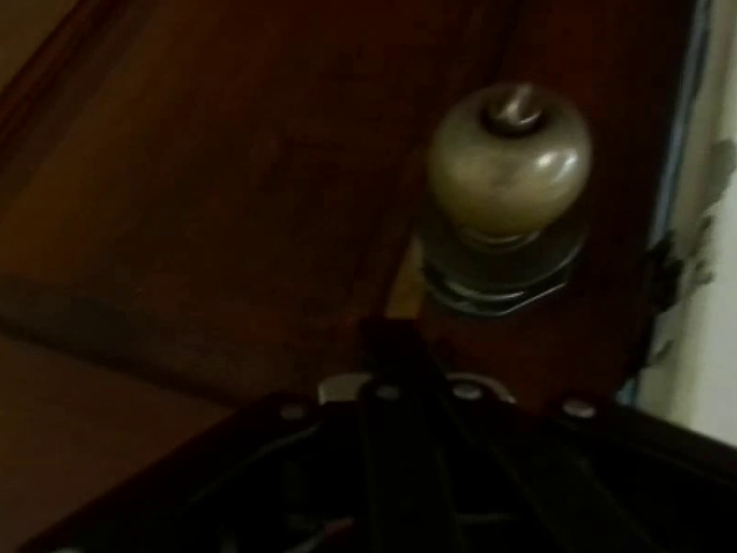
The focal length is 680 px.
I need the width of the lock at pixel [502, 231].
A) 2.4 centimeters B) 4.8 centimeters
B) 4.8 centimeters
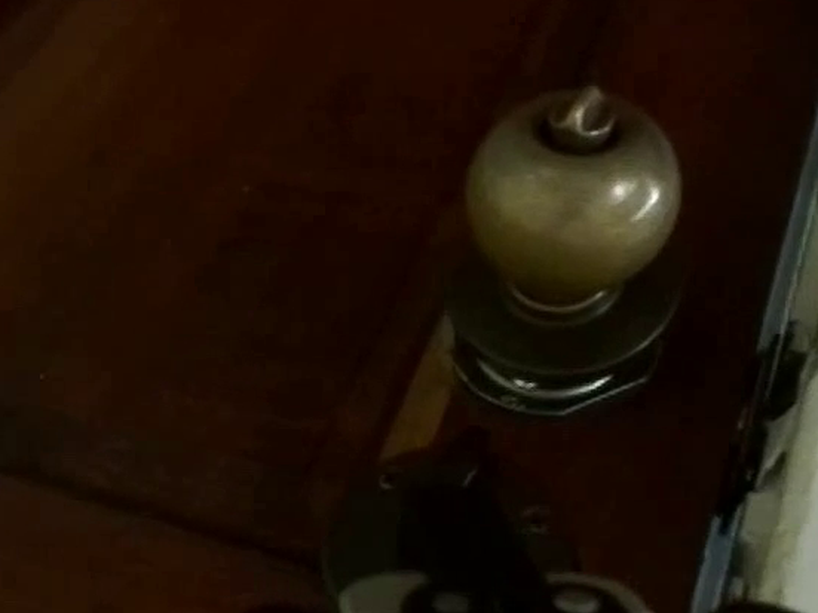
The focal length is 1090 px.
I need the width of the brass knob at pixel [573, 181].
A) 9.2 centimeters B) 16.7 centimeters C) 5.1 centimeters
C) 5.1 centimeters
